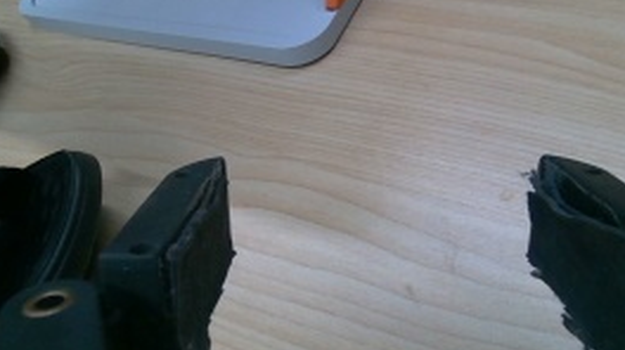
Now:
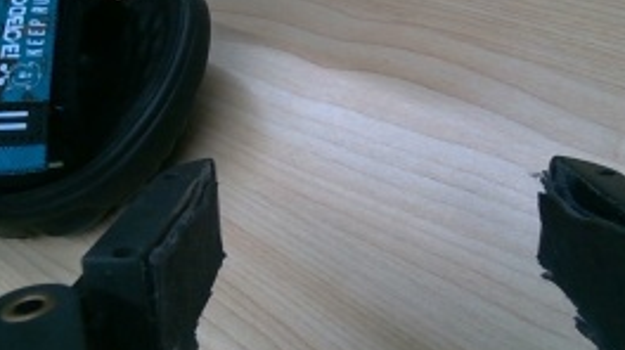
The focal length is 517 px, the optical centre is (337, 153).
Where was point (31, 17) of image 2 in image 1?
out of view
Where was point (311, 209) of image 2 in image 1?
hidden
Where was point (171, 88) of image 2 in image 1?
[64, 252]
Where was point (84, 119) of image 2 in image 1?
out of view
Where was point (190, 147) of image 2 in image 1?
hidden
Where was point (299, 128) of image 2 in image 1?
hidden
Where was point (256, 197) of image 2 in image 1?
hidden
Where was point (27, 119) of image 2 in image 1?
out of view
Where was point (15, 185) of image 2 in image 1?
out of view
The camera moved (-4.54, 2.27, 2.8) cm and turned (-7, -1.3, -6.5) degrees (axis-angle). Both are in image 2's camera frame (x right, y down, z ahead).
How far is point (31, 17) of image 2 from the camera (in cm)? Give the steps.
Same point in image 1: out of view, so can't triangulate
Depth by eye ≈ 15.7 cm
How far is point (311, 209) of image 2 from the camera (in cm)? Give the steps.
Same point in image 1: hidden, so can't triangulate
Depth by eye ≈ 17.2 cm
